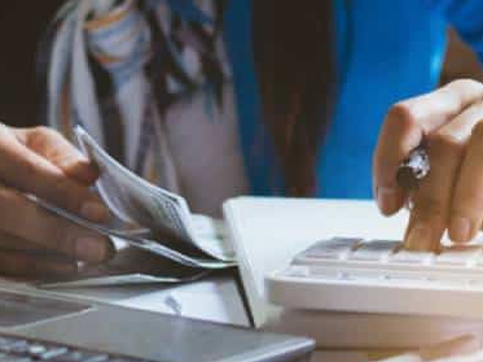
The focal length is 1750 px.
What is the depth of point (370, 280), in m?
0.82
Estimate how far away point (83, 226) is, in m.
0.96
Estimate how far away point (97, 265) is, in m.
0.98
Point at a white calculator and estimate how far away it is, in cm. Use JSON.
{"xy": [405, 278], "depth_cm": 82.4}
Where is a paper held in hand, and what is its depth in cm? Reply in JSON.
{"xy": [150, 214], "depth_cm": 94.9}
